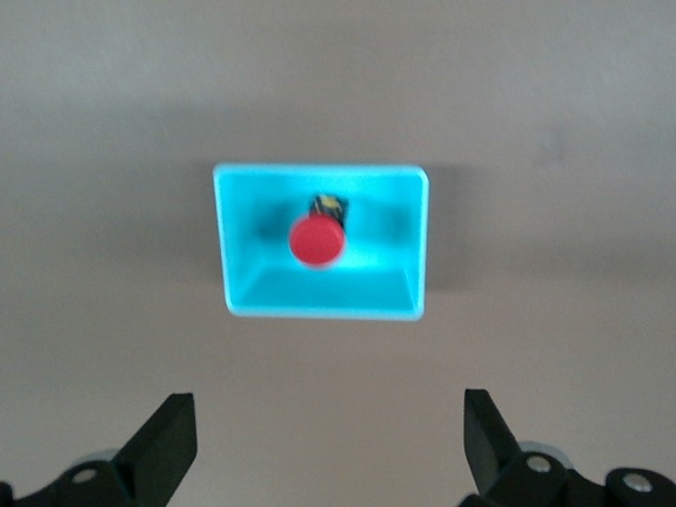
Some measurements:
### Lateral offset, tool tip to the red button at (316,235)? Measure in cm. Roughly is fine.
Left 2 cm.

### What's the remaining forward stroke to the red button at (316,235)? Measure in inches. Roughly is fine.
About 6 in.

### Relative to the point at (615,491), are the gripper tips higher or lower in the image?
Higher.

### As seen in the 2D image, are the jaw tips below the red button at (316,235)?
Yes.

